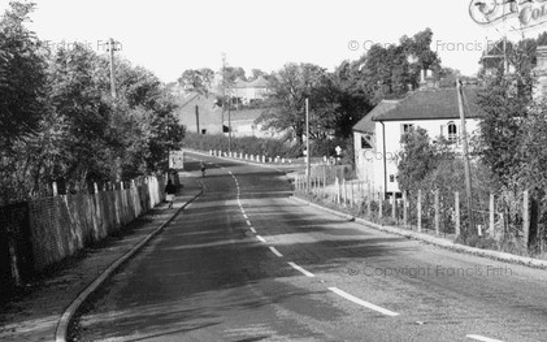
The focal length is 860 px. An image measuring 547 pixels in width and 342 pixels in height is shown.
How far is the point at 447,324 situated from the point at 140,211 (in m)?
41.1

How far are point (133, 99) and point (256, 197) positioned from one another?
17.0 meters

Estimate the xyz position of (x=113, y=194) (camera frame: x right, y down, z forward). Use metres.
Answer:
(-6.84, 1.00, 36.87)

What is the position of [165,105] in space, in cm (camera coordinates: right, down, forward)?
(-880, -530, 7019)

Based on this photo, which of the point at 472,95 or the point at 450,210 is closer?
the point at 450,210

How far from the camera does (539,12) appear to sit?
27556mm

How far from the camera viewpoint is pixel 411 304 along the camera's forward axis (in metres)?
13.2

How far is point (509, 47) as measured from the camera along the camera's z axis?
3011cm

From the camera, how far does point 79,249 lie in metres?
26.3

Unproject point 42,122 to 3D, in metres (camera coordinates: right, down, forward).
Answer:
(-8.27, -1.72, 30.71)

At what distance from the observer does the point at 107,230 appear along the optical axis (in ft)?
110

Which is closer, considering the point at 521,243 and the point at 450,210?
the point at 521,243

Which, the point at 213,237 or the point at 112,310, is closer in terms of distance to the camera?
the point at 112,310

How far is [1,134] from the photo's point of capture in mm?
21130

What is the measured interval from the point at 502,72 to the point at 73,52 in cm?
1834

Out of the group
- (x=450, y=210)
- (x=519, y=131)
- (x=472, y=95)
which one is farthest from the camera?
(x=472, y=95)

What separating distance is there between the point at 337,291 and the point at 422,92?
197 feet

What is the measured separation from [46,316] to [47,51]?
16381 mm

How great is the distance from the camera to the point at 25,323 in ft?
42.5

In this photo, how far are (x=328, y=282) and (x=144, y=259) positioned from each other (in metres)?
9.47

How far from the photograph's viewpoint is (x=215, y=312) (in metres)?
13.3

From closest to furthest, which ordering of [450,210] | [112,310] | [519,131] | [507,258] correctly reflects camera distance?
[112,310]
[507,258]
[519,131]
[450,210]

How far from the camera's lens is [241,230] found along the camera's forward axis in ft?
116
